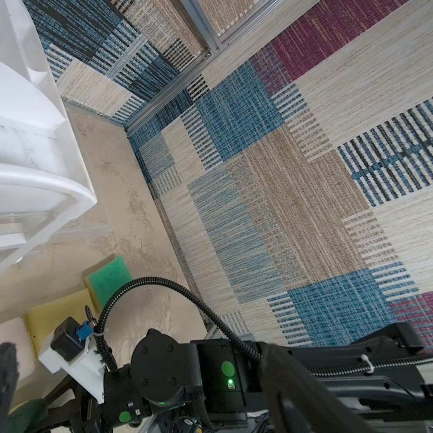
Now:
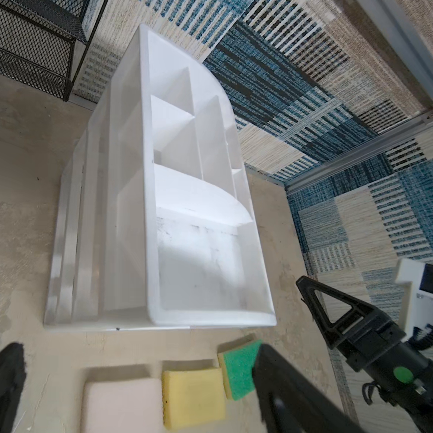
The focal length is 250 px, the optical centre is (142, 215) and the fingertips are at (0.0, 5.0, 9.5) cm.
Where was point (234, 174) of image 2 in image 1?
[35, 75]
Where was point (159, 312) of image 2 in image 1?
out of view
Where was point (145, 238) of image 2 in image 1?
out of view
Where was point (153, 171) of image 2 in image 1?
out of view
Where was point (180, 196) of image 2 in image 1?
out of view
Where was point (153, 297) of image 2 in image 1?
out of view
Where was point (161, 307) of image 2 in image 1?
out of view
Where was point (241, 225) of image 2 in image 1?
[57, 127]
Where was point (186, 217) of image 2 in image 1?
out of view
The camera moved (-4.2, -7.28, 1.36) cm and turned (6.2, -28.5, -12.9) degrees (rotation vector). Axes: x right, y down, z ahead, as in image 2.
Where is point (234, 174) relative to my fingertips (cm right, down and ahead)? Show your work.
In image 1: (35, 75)
Lens distortion: small, but non-square pixels can throw off triangulation
Depth ~ 28.2 cm
Right of the camera ~ 10.3 cm
Down from the camera ~ -4.4 cm
From the fingertips = (right, down, depth) - fingertips = (10.3, -4.4, 28.2) - (0.0, 5.0, 9.5) = (10.3, -9.4, 18.7) cm
If I closed now, would that point be between the fingertips? no
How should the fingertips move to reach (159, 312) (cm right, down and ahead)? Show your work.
In image 1: out of view, so can't triangulate
Depth ~ 13.1 cm
Right of the camera ~ 0.9 cm
Down from the camera ~ 4.8 cm
From the fingertips = (right, down, depth) - fingertips = (0.9, 4.8, 13.1) - (0.0, 5.0, 9.5) = (0.9, -0.2, 3.6) cm
If I closed now, would that point be between the fingertips? no
